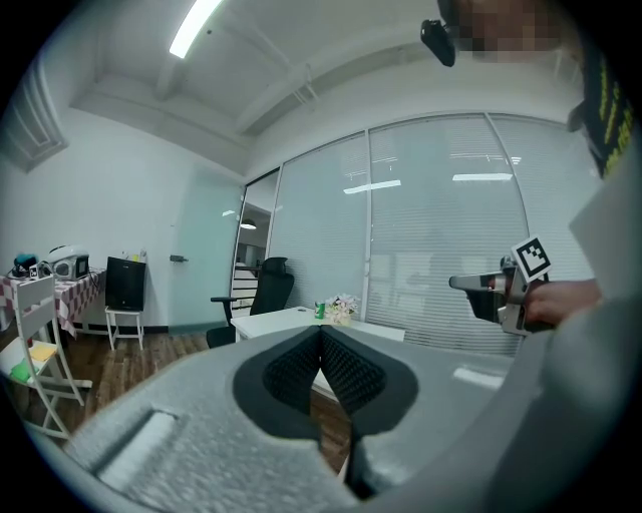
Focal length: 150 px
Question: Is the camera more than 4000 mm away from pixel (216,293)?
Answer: No

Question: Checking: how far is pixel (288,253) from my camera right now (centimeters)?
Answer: Roughly 149.2 cm from the viewpoint.

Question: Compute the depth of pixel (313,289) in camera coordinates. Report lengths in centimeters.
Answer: Roughly 127.0 cm.

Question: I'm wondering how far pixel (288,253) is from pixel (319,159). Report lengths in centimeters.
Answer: About 104.8 cm.

